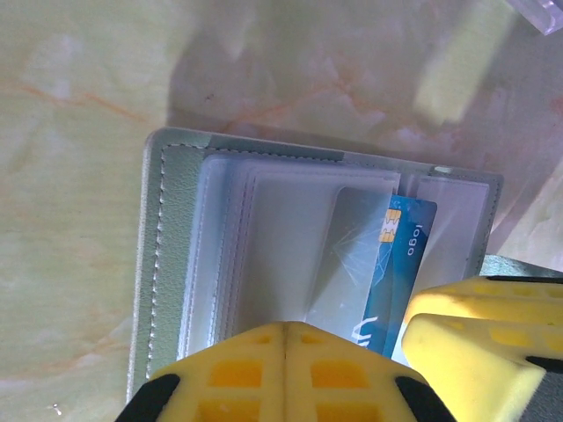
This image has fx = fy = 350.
In the pointing direction, the distance still to close between the jaws and the sleeve seen at x=352, y=255 is 2.1 centimeters.
Aligning the claw with the sleeve seen at x=352, y=255 in the tool frame takes 2.1 centimeters to the right and 0.6 centimeters up.
